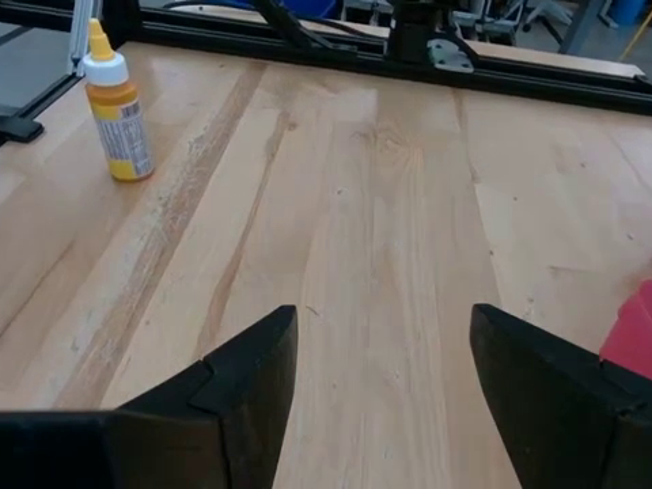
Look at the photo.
claw tip to the small yellow bottle located at column 113, row 95 distance: 29.4 centimeters
